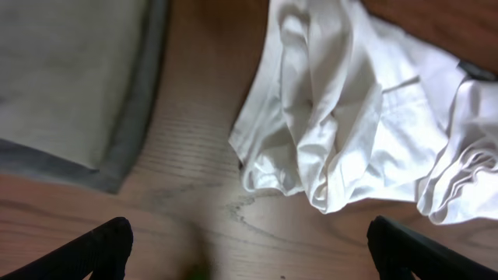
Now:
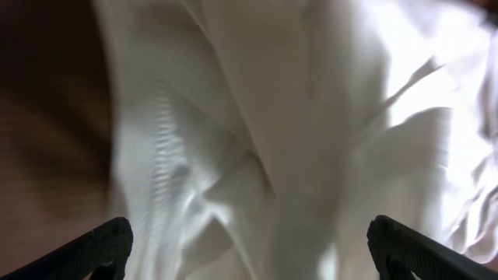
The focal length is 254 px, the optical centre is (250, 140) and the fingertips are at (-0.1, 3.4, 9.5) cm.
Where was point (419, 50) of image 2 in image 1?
[409, 72]
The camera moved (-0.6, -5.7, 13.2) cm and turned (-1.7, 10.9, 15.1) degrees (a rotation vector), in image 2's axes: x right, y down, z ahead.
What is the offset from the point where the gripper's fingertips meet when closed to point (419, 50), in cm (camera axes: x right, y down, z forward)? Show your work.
In image 1: (409, 72)
Lens distortion: small
Corrected for the turn = (409, 72) rotated by (1.7, -10.9, -15.1) degrees = (328, 40)
Disparity in x = 328 - 419 = -91 px
Pixels from centre = 328 - 250 = 78 px
Depth = (focal length × move right - pixels from centre × move ahead) / disparity = (254 × (-0.6) - 78 × 13.2) / (-91) = (-152.4 - 1029.6) / (-91) = -1182 / (-91) = 13.0 cm
Right of the camera ≈ 8.8 cm
Down from the camera ≈ -4.6 cm
From the fingertips = (right, down, depth) - fingertips = (8.8, -4.6, 13.0) - (-0.1, 3.4, 9.5) = (8.9, -8.0, 3.5) cm
Would the fingertips close on that exact spot? no
